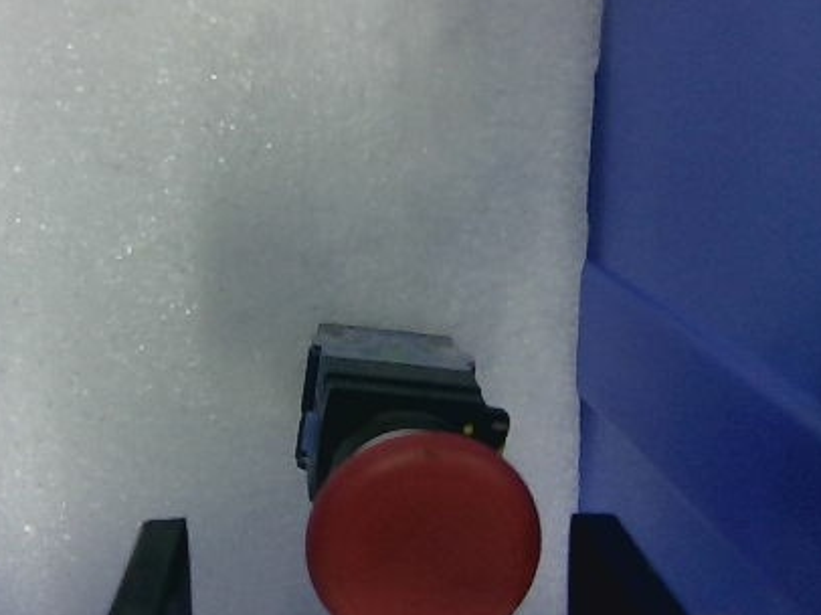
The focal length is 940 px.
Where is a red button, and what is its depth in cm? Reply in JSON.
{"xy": [425, 524], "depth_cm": 14.7}
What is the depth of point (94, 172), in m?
0.214
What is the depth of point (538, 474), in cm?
22.9
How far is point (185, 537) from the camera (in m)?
0.158
